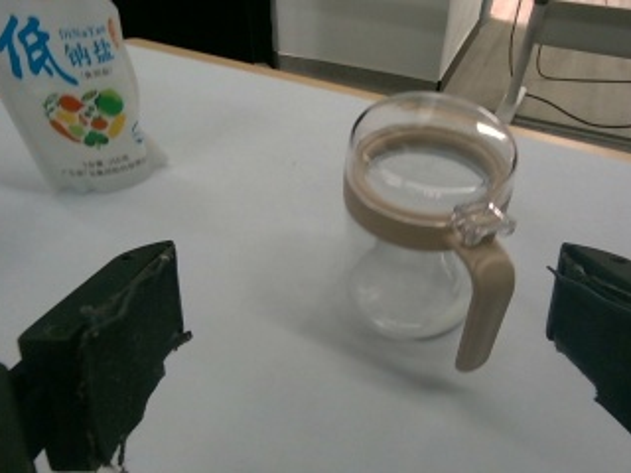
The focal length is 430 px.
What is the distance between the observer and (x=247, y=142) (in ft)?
1.304

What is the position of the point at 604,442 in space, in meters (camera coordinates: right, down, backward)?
(0.142, 0.101, -0.205)

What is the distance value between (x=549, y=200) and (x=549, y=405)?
0.171 m

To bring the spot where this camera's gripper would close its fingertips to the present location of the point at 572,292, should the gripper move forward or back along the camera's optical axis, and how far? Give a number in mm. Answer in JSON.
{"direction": "back", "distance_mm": 29}

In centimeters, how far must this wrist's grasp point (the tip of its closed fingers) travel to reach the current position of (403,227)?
8.9

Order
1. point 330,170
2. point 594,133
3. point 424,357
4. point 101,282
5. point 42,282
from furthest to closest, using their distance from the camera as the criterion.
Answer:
point 594,133, point 330,170, point 42,282, point 424,357, point 101,282

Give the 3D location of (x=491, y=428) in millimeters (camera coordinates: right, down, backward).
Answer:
(89, 97, -212)

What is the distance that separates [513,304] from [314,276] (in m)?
0.127

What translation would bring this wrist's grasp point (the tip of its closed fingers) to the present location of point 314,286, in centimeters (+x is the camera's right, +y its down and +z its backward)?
(-1.2, 2.4, -16.7)

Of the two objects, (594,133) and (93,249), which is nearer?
(93,249)

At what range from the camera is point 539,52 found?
203.3 centimetres

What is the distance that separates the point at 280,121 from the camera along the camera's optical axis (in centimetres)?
42.1

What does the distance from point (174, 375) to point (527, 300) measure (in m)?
0.217

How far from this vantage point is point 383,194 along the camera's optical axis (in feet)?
0.660

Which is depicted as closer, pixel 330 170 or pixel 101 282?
pixel 101 282

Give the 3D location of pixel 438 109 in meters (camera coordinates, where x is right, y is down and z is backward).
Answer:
(0.068, -0.070, -0.232)

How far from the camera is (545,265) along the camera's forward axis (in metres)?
0.283

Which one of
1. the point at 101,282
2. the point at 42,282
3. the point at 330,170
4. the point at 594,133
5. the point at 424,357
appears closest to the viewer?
the point at 101,282

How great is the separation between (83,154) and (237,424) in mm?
233

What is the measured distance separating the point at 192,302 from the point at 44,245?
129 mm

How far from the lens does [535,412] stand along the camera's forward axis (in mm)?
216

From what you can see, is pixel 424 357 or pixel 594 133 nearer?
pixel 424 357

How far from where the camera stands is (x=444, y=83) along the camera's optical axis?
5.840ft

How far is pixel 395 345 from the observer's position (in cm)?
24.7

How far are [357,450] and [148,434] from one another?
0.349ft

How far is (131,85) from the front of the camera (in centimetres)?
31.6

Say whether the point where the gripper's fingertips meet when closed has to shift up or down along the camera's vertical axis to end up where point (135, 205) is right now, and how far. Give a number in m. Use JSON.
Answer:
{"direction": "up", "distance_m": 0.033}
